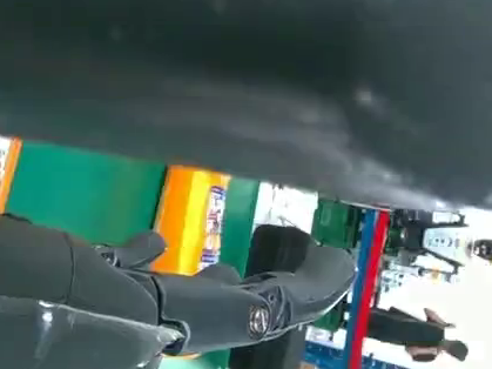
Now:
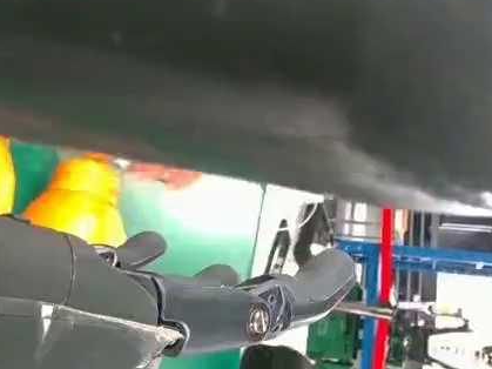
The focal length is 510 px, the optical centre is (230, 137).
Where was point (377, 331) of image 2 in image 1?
[377, 223]
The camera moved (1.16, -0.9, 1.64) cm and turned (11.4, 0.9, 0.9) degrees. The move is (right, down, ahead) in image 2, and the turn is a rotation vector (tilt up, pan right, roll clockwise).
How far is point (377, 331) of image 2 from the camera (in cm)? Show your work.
Match in image 1: (377, 223)
Lens distortion: small
Without the rotation = (377, 223) rotated by (-11.4, -0.9, -0.9) degrees = (378, 329)
Parallax in y = 329 − 331 = -2 px, too small to triangulate
Estimated depth ≈ 251.0 cm
